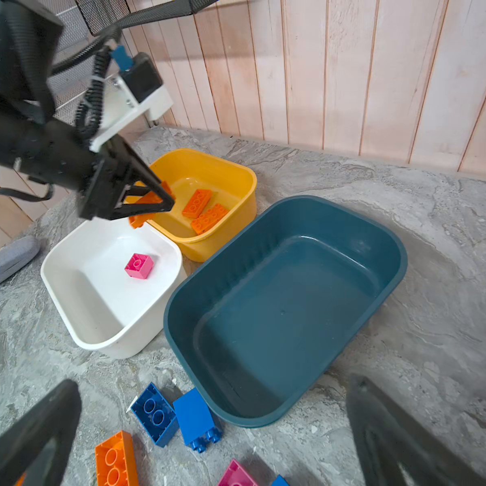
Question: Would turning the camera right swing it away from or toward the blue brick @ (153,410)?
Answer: away from

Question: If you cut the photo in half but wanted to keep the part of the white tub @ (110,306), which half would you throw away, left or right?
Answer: right

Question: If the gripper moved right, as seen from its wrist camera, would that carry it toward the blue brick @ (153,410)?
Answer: no

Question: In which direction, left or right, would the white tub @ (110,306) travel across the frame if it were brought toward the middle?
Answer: right

